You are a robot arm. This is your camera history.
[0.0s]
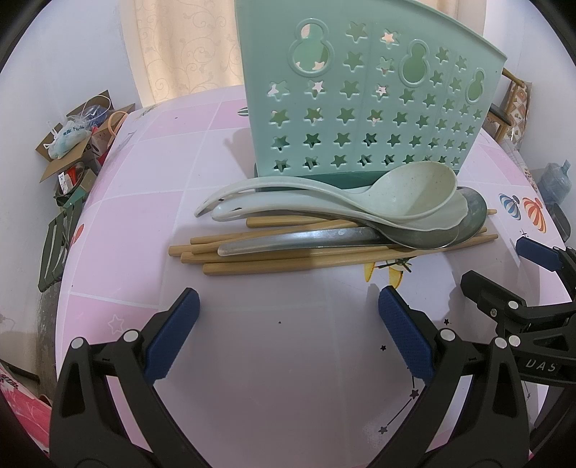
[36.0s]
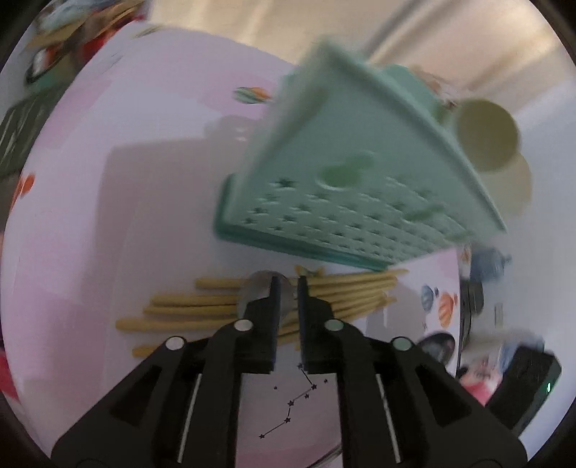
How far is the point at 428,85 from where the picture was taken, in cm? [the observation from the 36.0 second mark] 100 cm
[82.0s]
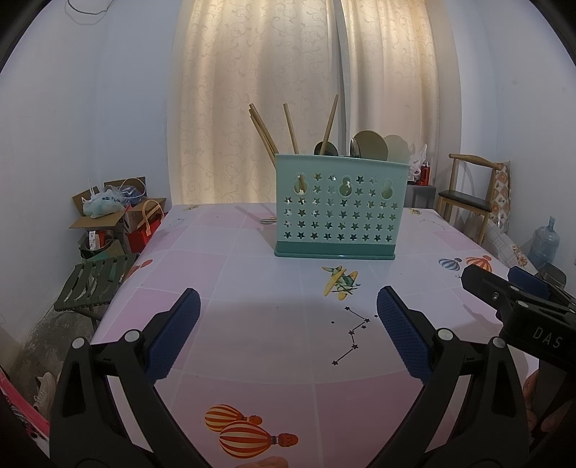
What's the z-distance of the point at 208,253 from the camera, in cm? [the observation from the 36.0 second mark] 14 cm
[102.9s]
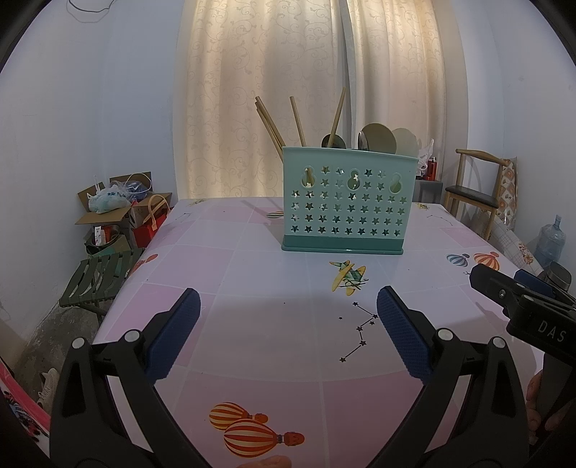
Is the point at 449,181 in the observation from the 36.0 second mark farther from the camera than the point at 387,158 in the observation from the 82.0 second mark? nope
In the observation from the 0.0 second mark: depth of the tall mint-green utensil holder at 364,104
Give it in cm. 11 cm
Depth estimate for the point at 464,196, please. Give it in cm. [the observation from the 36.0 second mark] 8 cm
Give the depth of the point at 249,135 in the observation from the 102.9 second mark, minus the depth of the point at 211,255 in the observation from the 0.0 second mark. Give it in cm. 120 cm
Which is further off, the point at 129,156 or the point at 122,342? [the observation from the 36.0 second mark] the point at 129,156
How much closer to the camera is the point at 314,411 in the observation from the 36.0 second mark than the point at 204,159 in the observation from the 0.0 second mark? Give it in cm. 8 cm
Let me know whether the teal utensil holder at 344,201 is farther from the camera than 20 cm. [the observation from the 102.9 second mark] yep
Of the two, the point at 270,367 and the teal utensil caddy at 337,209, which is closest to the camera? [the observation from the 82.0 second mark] the point at 270,367
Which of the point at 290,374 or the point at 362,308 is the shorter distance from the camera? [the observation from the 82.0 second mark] the point at 290,374
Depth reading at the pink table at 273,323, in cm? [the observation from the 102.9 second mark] 19 cm
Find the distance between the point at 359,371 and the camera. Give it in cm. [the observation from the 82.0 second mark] 15 cm
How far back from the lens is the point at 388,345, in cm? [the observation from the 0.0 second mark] 11 cm
